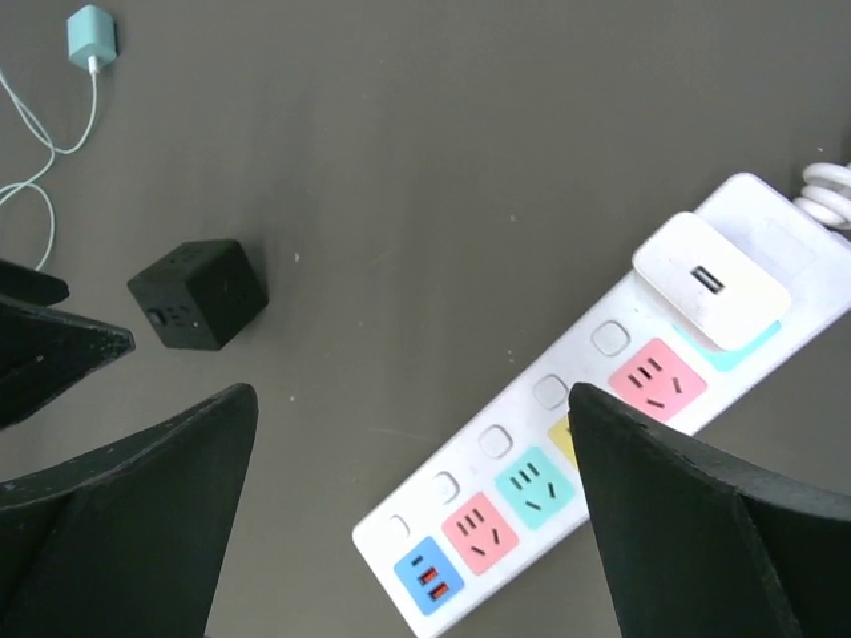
Would the plug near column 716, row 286 get closer to the centre if the camera's view shifted right? -> yes
Suppose an object were set at the exact midpoint of the power strip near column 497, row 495 and the plug. Would it show up right of the power strip in the image? -> yes
If you rotated this photo by 180 degrees, would the plug be the lower of the two, compared with the power strip? -> yes
If a horizontal line swept up the image from its bottom edge, which would it touch first, the plug or the power strip? -> the power strip
